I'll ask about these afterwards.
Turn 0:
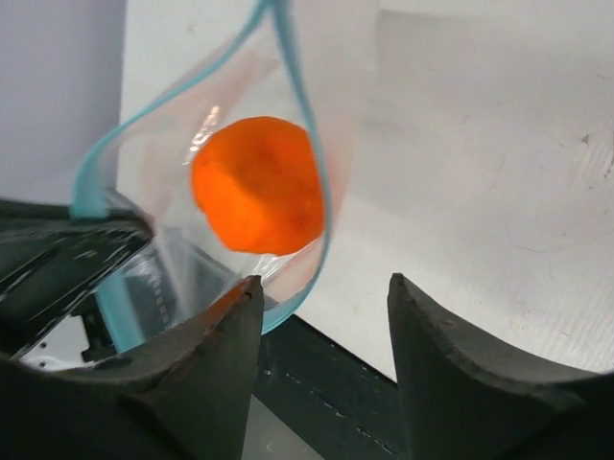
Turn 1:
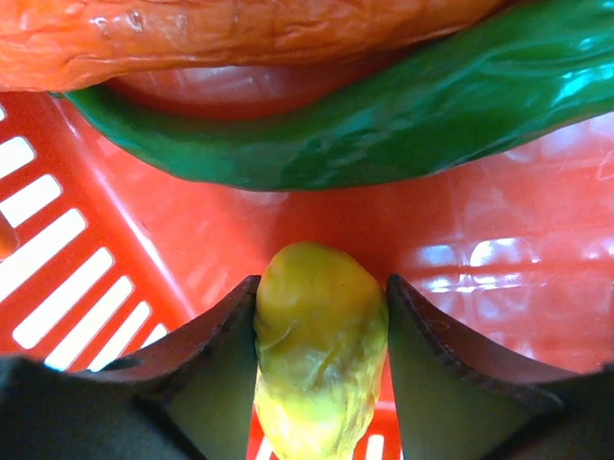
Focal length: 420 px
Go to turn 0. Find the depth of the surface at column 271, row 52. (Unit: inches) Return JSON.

{"estimate_in": 16}

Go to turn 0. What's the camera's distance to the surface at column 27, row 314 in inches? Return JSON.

{"estimate_in": 7}

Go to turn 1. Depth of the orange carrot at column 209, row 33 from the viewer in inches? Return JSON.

{"estimate_in": 3}

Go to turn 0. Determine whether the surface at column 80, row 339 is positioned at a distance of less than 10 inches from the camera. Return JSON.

{"estimate": false}

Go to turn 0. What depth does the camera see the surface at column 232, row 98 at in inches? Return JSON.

{"estimate_in": 18}

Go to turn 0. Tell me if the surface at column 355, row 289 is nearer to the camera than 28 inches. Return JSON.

{"estimate": true}

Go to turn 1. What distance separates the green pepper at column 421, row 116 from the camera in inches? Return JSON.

{"estimate_in": 3}

